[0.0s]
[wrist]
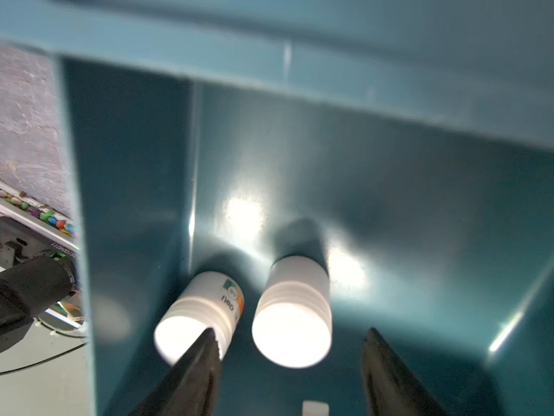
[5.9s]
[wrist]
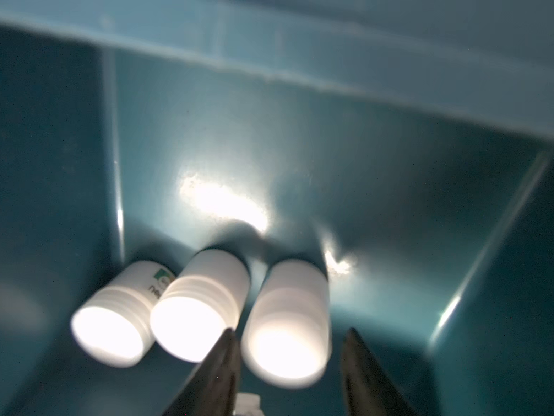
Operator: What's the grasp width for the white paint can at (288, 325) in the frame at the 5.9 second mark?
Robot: approximately 34 millimetres
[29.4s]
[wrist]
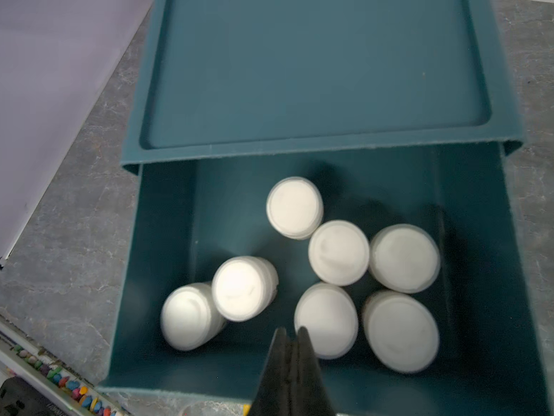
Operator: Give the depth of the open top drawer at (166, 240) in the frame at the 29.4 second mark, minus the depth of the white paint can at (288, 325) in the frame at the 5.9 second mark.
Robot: 59 millimetres
